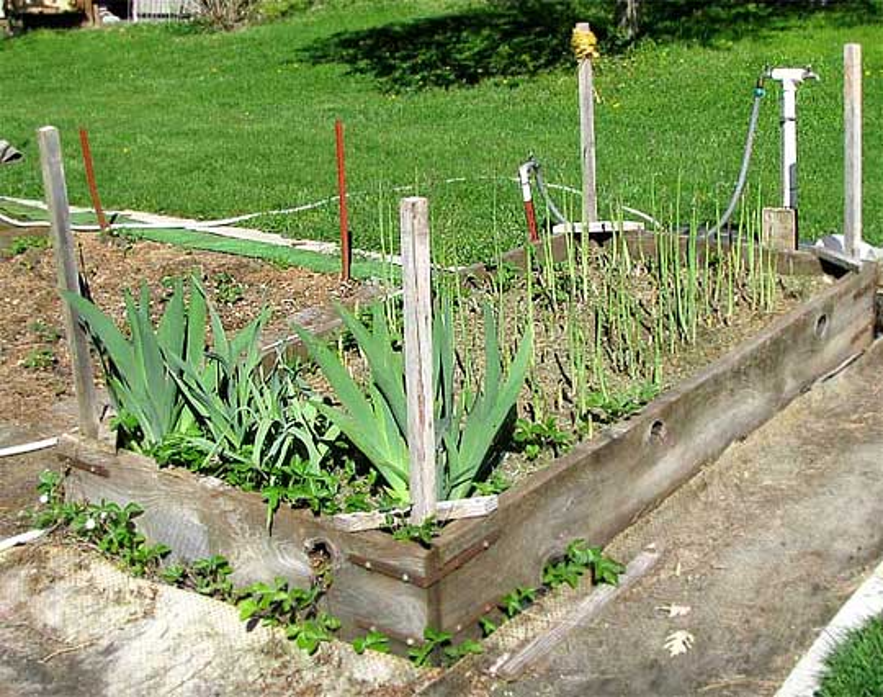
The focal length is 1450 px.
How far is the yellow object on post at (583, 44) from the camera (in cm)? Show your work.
Edge pixels: (584, 22), (584, 59)
Real span ≈ 16.7 cm
Span in the image = 59 - 22 = 37 px
Distance = focal length · real span / span in the image = 1450 · 16.7 / 37 = 654.5 cm
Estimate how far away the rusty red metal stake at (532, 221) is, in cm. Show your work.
Edge pixels: (528, 201), (535, 242)
Real span ≈ 20.5 cm
Span in the image = √((535 - 528)² + (242 - 201)²) = 42 px
Distance = focal length · real span / span in the image = 1450 · 20.5 / 42 = 707.7 cm
